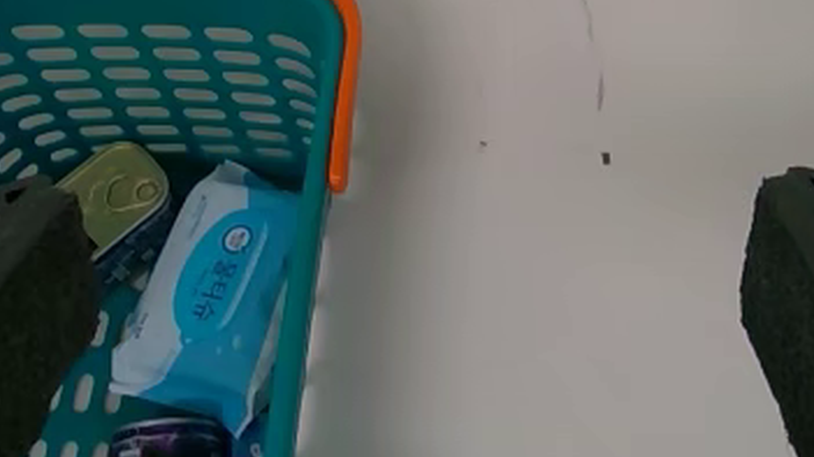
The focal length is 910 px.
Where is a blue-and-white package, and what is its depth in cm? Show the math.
Location: (195, 353)
Edges: (178, 406), (260, 179)
Size in pixels = sqrt((260 - 178)^2 + (406 - 179)^2) = 241 px
Physical size: about 13.3 cm
Distance = focal length * physical size / size in pixels = 910 * 13.3 / 241 = 50.2 cm
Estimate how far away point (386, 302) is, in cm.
39.5
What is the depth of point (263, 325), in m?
0.48
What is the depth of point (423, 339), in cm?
38.6
